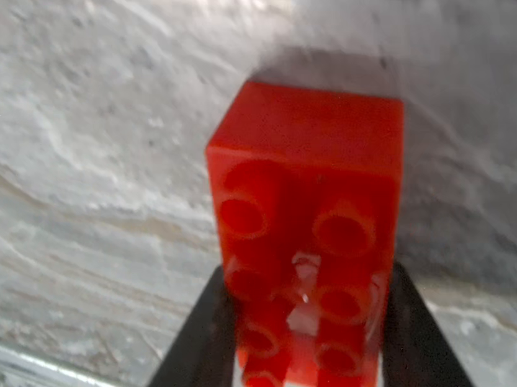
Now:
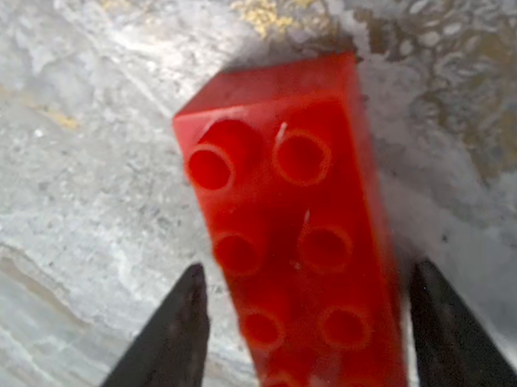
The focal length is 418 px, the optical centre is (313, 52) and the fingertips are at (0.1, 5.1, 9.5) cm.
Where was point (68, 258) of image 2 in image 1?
[2, 137]
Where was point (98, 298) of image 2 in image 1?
[45, 175]
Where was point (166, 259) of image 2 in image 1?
[89, 119]
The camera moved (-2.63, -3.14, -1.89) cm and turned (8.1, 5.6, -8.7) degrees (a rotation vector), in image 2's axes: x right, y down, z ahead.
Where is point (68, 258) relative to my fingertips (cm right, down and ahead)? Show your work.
In image 1: (2, 137)
Lens distortion: small
With the camera's turn undone = (2, 137) rotated by (-8.1, -5.6, 8.7) degrees = (-94, 153)
Parallax in x = -94 − 68 = -162 px
Pixels from centre = -94 − 313 = -407 px
Depth = (focal length × move right − pixels from centre × move ahead) ÷ parallax = (418 × (-2.63) − (-407) × (-1.89)) ÷ (-162) = (-1099.34 − 769.23) ÷ (-162) = -1868.57 ÷ (-162) = 11.5 cm
Right of the camera ≈ -6.7 cm
Down from the camera ≈ 5.3 cm
Offset = (right, down, depth) − fingertips = (-6.7, 5.3, 11.5) − (0.1, 5.1, 9.5) = (-6.8, 0.2, 2.0) cm
If I closed now, would that point be between the fingertips? no
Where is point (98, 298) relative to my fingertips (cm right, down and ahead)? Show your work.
In image 1: (45, 175)
Lens distortion: small
With the camera's turn undone = (45, 175) rotated by (-8.1, -5.6, 8.7) degrees = (-55, 203)
Parallax in x = -55 − 98 = -153 px
Pixels from centre = -55 − 313 = -368 px
Depth = (focal length × move right − pixels from centre × move ahead) ÷ parallax = (418 × (-2.63) − (-368) × (-1.89)) ÷ (-153) = (-1099.34 − 695.52) ÷ (-153) = -1794.86 ÷ (-153) = 11.7 cm
Right of the camera ≈ -6.0 cm
Down from the camera ≈ 6.4 cm
Offset = (right, down, depth) − fingertips = (-6.0, 6.4, 11.7) − (0.1, 5.1, 9.5) = (-6.1, 1.3, 2.2) cm
If I closed now, would that point be between the fingertips? no
